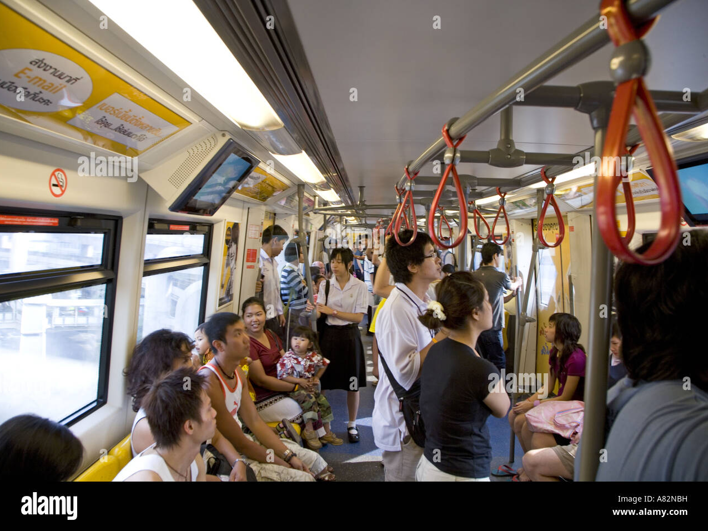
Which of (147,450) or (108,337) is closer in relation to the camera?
(147,450)

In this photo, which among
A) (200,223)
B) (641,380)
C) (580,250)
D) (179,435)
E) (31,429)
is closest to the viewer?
(641,380)

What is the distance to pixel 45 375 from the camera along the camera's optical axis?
7.50 ft

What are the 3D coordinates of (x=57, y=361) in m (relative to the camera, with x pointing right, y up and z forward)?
(-1.77, -0.58, 2.38)

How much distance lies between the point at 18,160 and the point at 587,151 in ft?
8.88

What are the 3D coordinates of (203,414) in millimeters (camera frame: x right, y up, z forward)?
(-751, -742, 1988)

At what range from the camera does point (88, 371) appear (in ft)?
8.65

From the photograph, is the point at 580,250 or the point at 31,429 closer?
the point at 31,429

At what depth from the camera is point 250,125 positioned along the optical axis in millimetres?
2360

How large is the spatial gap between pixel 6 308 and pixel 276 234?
4.34 meters

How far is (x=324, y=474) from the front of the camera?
3.15m

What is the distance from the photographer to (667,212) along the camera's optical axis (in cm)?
53

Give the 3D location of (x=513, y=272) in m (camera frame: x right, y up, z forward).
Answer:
(2.93, -0.14, 7.30)

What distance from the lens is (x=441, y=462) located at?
1.85 m

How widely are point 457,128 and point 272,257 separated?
528cm

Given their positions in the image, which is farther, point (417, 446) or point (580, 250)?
point (580, 250)

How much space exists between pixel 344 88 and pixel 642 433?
1.81m

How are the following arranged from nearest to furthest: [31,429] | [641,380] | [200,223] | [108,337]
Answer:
[641,380] < [31,429] < [108,337] < [200,223]

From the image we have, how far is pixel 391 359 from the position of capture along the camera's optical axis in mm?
2334

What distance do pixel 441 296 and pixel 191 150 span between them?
1825 mm

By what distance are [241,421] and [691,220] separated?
3.94 m

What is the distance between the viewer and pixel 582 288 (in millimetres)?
5321

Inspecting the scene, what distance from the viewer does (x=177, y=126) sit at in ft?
7.39
